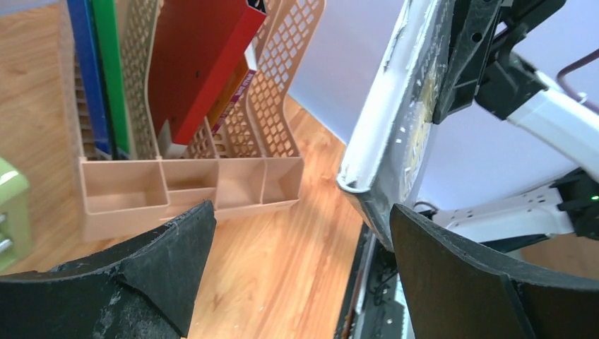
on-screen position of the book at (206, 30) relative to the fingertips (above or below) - above
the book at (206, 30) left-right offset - left 10.4 centimeters
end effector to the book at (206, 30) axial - 24.0 centimeters
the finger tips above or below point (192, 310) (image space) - above
